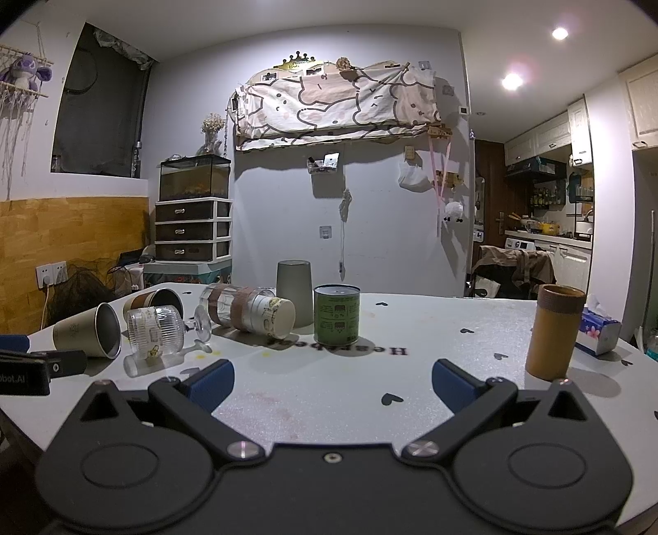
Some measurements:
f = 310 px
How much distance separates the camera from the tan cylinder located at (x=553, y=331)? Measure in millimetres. Around 320 millimeters.
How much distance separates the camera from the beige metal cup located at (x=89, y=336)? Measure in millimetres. Around 323 millimeters.
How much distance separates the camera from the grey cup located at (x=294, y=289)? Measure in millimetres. Around 546 millimeters.
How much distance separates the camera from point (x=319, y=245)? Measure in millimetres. Around 1404 millimeters.
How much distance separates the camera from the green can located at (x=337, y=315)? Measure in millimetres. Around 459 millimeters.
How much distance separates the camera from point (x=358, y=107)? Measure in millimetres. Around 1211 millimeters.
